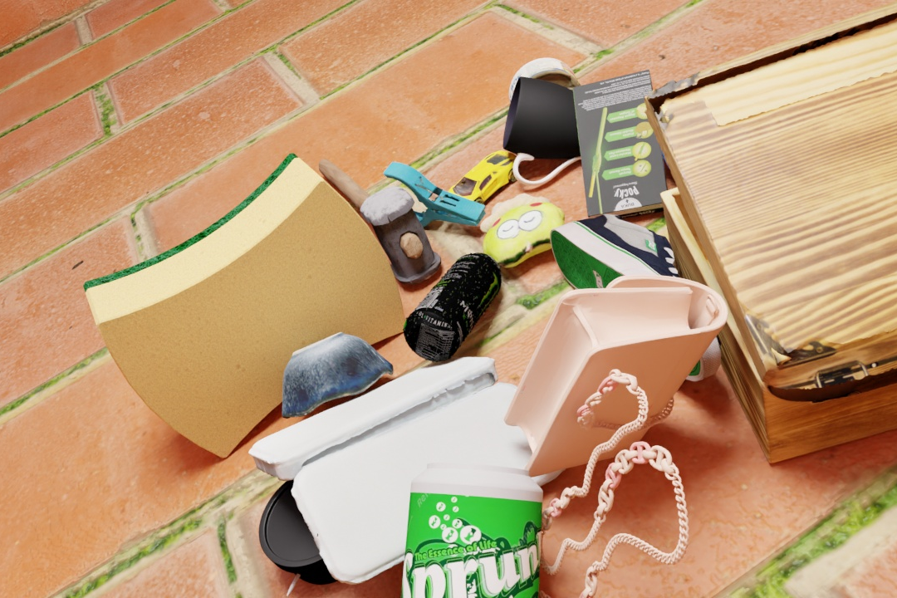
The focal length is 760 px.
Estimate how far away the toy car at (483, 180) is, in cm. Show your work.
Edge pixels: (461, 196), (515, 154)
True size: about 8.0 cm
Size in pixels = sqrt((515 - 461)^2 + (196 - 154)^2) = 68 px
Distance = focal length * true size / size in pixels = 760 * 8.0 / 68 = 89.4 cm
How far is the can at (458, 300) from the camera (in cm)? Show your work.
Edge pixels: (494, 260), (415, 353)
True size: about 11.5 cm
Size in pixels = sqrt((494 - 415)^2 + (353 - 260)^2) = 122 px
Distance = focal length * true size / size in pixels = 760 * 11.5 / 122 = 71.6 cm
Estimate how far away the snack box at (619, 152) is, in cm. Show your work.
Edge pixels: (612, 78), (630, 215)
True size: about 14.4 cm
Size in pixels = sqrt((630 - 612)^2 + (215 - 78)^2) = 138 px
Distance = focal length * true size / size in pixels = 760 * 14.4 / 138 = 79.3 cm
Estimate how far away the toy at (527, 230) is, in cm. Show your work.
Edge pixels: (483, 251), (563, 212)
True size: about 9.3 cm
Size in pixels = sqrt((563 - 483)^2 + (251 - 212)^2) = 89 px
Distance = focal length * true size / size in pixels = 760 * 9.3 / 89 = 79.4 cm
